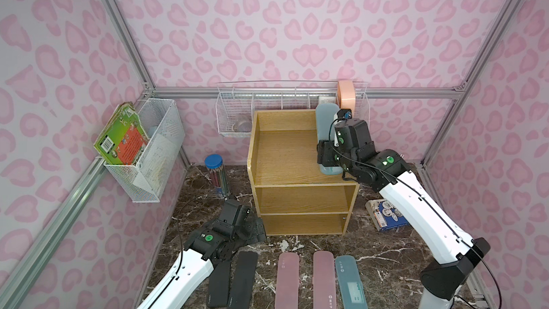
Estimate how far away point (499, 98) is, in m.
0.84
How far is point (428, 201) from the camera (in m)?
0.48
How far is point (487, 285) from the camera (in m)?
0.90
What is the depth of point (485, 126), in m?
0.91
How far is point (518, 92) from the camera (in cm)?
76.9
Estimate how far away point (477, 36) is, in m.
0.84
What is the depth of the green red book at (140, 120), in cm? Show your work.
Edges: (132, 102), (149, 138)
Actual size: about 13.0 cm
Size in the image = sqrt((149 - 132)^2 + (138 - 102)^2) = 40 px
Focal length: about 250 px
Depth = focal length * actual size / size in the image = 250 * 13.0 / 40 = 81.2 cm
